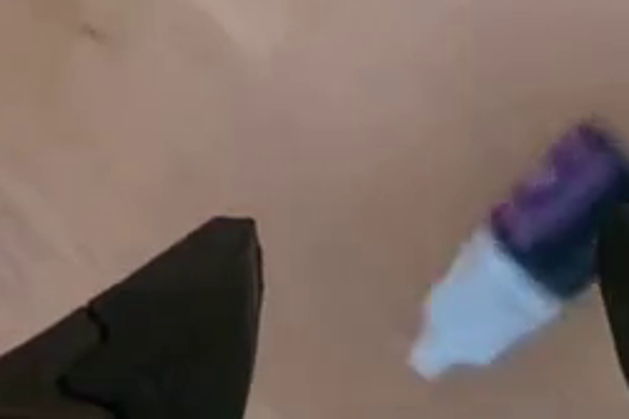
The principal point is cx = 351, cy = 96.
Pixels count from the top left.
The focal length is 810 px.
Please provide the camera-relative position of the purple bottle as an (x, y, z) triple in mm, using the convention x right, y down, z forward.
(27, 26, 128)
